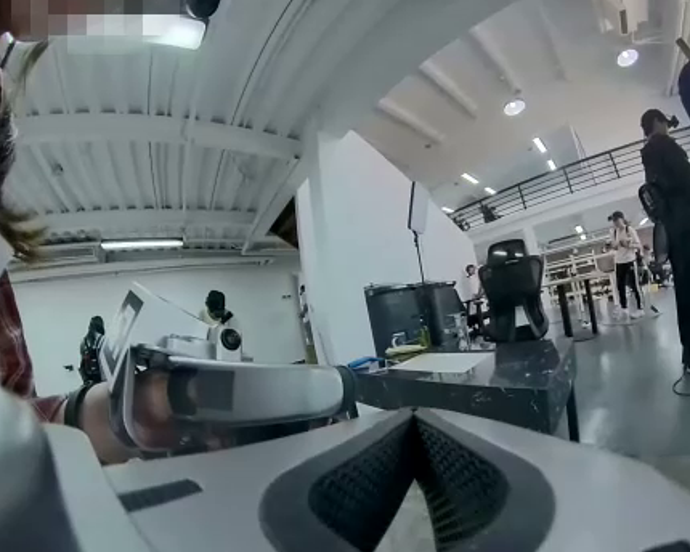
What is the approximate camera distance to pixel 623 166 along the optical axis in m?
3.01

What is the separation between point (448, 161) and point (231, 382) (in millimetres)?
7237

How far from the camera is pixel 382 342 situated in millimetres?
2081

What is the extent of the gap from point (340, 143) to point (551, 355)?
2.34 meters

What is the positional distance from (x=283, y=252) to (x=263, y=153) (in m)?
3.14

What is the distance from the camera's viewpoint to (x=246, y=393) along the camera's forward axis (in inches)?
4.41

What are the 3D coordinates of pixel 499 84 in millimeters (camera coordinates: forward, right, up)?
(4031, 3189, 4562)

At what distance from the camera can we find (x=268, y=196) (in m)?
3.33

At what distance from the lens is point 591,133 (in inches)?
138.66

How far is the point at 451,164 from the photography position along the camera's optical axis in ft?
19.61

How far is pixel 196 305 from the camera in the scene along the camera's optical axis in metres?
4.64

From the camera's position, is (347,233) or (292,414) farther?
(347,233)

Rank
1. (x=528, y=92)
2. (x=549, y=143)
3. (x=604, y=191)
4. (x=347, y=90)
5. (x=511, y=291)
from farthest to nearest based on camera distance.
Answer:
1. (x=549, y=143)
2. (x=528, y=92)
3. (x=604, y=191)
4. (x=347, y=90)
5. (x=511, y=291)

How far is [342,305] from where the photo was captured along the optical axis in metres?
1.84

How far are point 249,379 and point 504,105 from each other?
717.6 cm

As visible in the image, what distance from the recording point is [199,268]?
4.84 meters

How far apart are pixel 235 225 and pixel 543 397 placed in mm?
4509

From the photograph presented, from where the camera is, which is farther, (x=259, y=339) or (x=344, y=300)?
(x=259, y=339)

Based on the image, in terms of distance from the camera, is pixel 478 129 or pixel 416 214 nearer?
pixel 416 214

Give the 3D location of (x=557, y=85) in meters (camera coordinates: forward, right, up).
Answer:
(3.467, 4.544, 4.730)

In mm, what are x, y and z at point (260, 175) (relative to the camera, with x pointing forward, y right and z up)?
(3202, -1150, 1315)

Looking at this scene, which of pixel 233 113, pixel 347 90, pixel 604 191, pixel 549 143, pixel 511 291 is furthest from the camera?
pixel 549 143

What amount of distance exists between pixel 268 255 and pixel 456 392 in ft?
16.66
